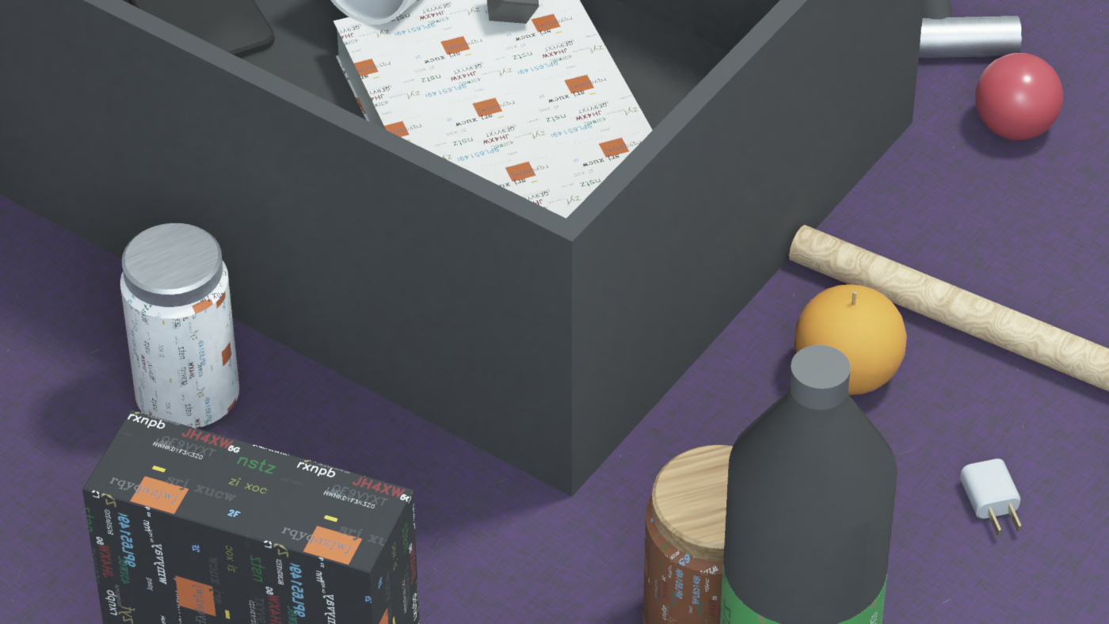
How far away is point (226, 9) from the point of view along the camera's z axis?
2.396 metres

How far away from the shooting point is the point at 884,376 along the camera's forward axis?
2.136m

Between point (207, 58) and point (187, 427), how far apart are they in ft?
0.947

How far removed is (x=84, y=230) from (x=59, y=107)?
4.14 inches

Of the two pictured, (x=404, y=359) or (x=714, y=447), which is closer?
(x=714, y=447)

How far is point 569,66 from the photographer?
7.610 feet

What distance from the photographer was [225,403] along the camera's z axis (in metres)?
2.140

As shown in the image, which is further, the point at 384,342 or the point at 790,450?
the point at 384,342

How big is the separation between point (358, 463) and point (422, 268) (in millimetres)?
147

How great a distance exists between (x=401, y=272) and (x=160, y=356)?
156 millimetres

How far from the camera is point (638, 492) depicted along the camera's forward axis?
2111 millimetres

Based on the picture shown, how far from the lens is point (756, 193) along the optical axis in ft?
7.060

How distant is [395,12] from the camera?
7.644ft

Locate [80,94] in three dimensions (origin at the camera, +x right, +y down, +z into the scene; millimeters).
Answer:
(-293, -134, 2156)

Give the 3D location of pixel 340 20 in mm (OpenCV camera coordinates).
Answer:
(-144, -196, 2351)

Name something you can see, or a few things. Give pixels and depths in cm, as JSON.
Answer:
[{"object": "jar", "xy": [179, 325], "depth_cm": 207.2}, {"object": "bottle", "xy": [809, 505], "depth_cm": 178.2}]

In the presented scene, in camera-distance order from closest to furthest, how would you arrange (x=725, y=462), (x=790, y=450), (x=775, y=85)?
(x=790, y=450) → (x=725, y=462) → (x=775, y=85)

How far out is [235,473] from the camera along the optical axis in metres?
1.833
